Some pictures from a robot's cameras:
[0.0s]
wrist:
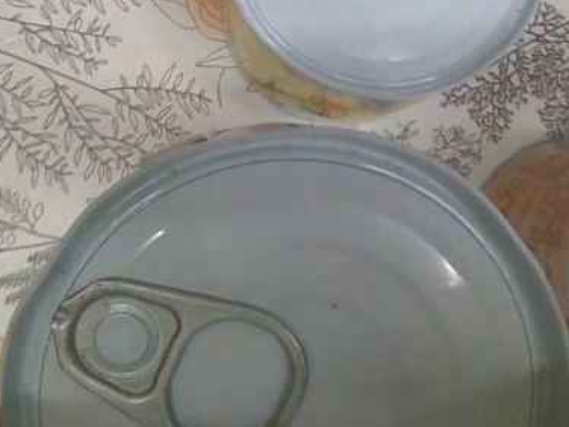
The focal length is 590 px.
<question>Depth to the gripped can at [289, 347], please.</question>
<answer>About 0.08 m.</answer>
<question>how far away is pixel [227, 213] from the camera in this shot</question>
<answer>About 0.08 m.</answer>
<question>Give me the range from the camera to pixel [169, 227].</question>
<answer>About 0.08 m.</answer>
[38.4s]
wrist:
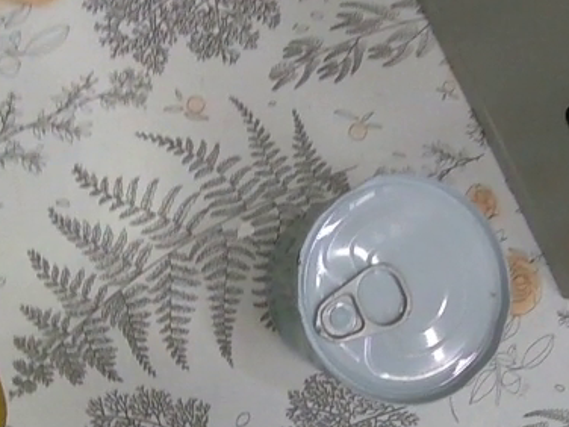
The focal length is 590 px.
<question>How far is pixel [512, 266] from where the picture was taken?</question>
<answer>About 0.27 m.</answer>
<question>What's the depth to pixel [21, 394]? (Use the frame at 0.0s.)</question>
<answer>About 0.07 m.</answer>
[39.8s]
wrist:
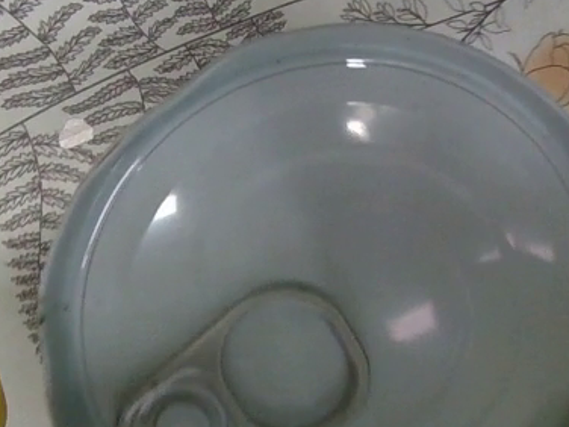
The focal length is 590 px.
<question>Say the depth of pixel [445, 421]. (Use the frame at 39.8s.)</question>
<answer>About 0.09 m.</answer>
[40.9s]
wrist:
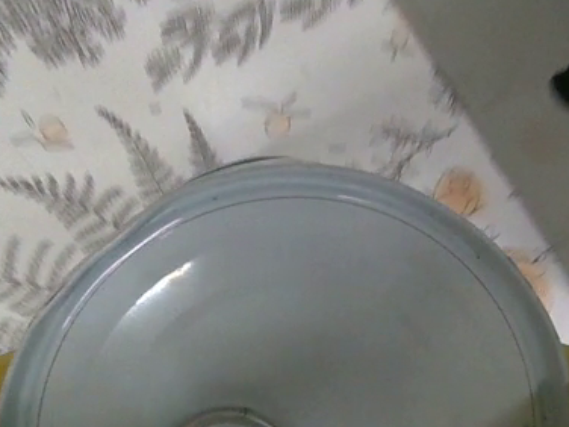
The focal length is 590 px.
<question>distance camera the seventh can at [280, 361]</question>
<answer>About 0.08 m.</answer>
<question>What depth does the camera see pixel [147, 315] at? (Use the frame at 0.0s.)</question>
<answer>About 0.07 m.</answer>
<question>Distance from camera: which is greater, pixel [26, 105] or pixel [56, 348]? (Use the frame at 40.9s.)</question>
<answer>Pixel [26, 105].</answer>
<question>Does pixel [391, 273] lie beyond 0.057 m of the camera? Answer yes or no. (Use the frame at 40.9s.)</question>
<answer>Yes.</answer>
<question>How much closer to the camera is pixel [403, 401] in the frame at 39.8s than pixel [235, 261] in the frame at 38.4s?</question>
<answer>0.16 m.</answer>
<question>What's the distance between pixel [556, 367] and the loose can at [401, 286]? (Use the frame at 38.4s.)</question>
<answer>About 0.12 m.</answer>
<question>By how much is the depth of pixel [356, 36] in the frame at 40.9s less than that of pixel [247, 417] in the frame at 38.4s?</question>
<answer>0.04 m.</answer>
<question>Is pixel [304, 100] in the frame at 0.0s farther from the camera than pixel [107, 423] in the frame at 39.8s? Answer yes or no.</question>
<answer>Yes.</answer>
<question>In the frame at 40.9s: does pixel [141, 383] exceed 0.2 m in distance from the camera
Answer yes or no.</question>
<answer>No.</answer>
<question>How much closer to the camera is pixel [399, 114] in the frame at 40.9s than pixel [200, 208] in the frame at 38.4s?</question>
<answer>0.05 m.</answer>
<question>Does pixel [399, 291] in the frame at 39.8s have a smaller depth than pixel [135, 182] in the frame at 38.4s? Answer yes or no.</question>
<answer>Yes.</answer>
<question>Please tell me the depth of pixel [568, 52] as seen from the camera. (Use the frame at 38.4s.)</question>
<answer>About 0.21 m.</answer>
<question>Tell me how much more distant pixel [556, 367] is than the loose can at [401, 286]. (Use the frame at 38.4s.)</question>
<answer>About 0.07 m.</answer>
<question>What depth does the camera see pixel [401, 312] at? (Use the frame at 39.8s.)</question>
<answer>About 0.09 m.</answer>
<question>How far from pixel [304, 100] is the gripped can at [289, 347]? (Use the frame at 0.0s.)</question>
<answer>About 0.10 m.</answer>
